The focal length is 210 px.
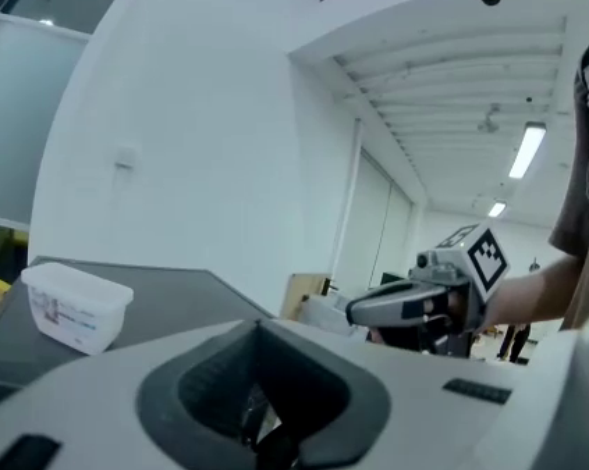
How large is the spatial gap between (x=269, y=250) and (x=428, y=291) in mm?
1359

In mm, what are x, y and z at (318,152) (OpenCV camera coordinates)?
(214, -694, 1706)

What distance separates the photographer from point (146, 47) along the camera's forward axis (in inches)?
24.83

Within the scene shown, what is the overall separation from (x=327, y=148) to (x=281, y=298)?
1369 mm

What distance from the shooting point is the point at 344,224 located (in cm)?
218.6

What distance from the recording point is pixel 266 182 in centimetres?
136.5

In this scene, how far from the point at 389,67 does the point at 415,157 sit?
6.601 ft

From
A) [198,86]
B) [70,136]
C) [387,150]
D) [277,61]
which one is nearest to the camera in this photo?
[70,136]

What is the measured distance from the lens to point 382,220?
3428mm

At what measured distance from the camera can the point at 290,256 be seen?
170.7 cm

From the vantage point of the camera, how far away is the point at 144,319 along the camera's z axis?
1.061 ft

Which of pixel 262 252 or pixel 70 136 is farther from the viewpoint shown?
pixel 262 252

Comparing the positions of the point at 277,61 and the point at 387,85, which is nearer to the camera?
the point at 277,61

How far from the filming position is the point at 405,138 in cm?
265.3

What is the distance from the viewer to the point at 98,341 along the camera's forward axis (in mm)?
190

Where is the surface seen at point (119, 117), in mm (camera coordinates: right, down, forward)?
(-777, -536, 657)

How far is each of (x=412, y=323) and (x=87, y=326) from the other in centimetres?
37.8

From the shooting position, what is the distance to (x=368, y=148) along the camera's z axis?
8.559ft

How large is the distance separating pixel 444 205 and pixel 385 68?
4.42 m

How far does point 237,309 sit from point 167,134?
2.974 ft

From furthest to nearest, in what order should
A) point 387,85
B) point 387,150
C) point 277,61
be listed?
point 387,150 > point 387,85 > point 277,61

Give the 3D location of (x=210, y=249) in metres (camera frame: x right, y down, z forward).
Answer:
(-0.491, 0.092, 1.174)
